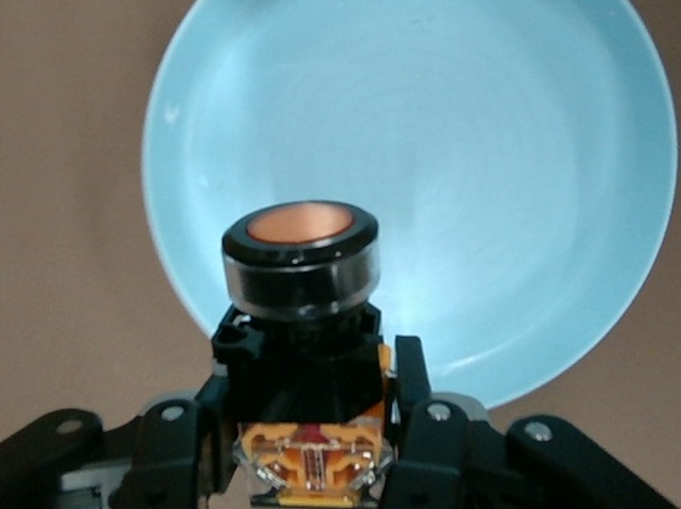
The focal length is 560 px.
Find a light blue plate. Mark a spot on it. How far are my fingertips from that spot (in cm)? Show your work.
Where the fingertips would meet: at (325, 385), depth: about 16.4 cm
Light blue plate: at (418, 58), depth: about 20.4 cm
Ahead = object depth - fingertip depth = 20.4 - 16.4 = 4.0 cm
Right of the fingertips: about 3.2 cm
Down from the fingertips: about -10.4 cm
Straight-line distance = sqrt(ahead^2 + right^2 + down^2) = sqrt(4.0^2 + 3.2^2 + (-10.4)^2) = 11.6 cm
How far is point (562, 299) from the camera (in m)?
0.216
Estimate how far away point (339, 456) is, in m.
0.121
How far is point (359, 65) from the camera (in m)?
0.204
